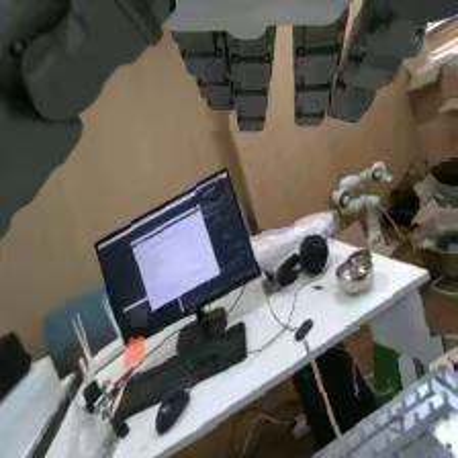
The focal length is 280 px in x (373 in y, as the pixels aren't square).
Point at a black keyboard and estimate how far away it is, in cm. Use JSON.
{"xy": [182, 371], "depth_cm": 89.0}
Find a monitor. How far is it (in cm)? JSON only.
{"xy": [189, 252], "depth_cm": 104.5}
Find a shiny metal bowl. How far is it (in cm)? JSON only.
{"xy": [354, 275], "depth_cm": 84.1}
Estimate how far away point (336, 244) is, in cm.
118.8
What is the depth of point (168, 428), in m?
0.720
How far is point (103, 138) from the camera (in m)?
2.567
